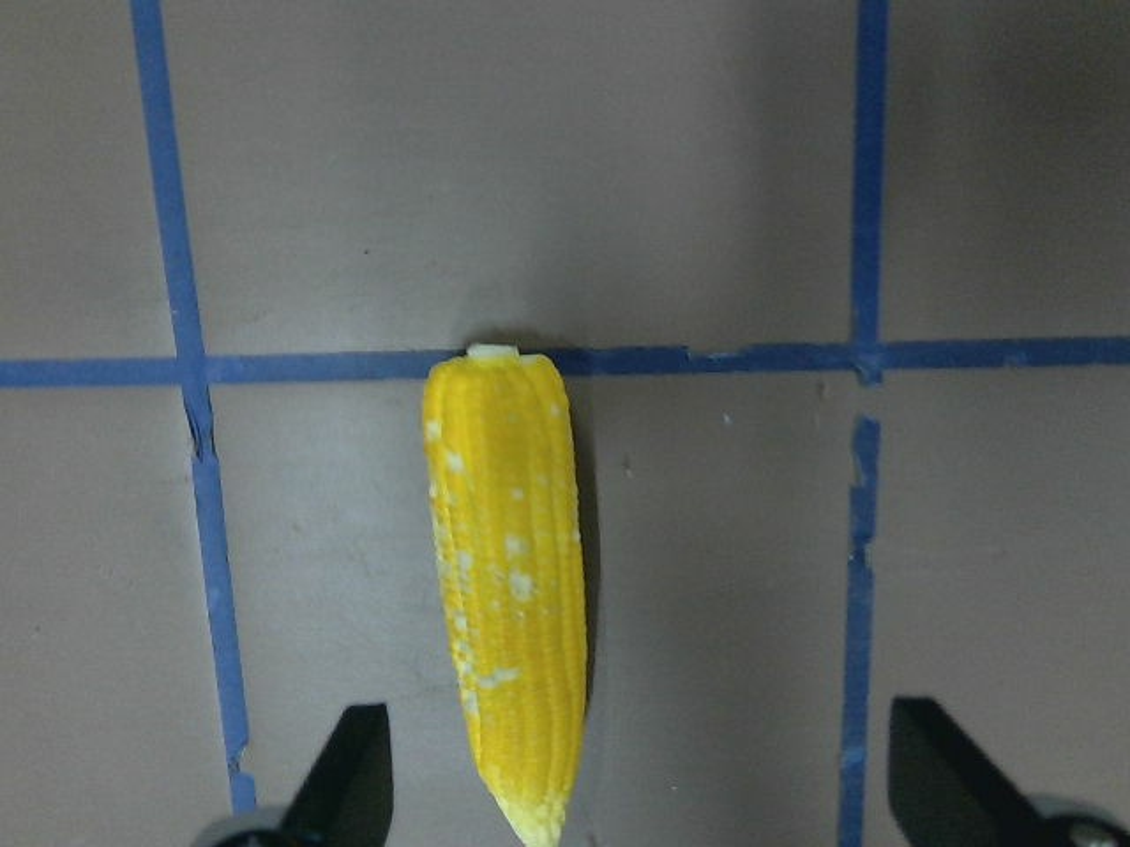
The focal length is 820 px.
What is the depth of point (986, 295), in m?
0.262
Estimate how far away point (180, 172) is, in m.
0.255
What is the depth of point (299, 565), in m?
0.280
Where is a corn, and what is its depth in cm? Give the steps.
Pixel: (497, 404)
Endpoints: (443, 603), (584, 589)
Span in the image = sqrt((584 - 443)^2 + (603 - 589)^2) = 142 px
Physical span ≈ 4.5 cm
Distance = focal length * physical span / span in the image = 820 * 4.5 / 142 = 26.0 cm
